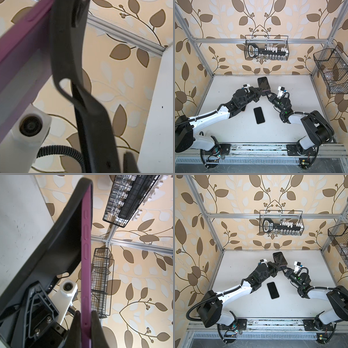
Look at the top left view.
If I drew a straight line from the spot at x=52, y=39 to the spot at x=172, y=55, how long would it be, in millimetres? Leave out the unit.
655
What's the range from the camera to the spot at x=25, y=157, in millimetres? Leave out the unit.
210
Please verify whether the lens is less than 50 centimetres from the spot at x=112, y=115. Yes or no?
no
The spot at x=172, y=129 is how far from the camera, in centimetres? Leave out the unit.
50
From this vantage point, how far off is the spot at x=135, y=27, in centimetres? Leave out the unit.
76
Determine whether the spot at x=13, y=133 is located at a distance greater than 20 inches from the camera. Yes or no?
no
